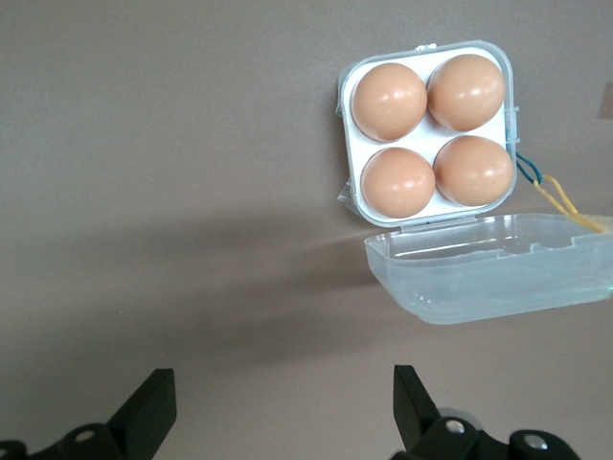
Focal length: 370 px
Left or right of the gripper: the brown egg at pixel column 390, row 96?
Right.

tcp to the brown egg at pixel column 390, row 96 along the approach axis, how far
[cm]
Roughly 4.7 cm.

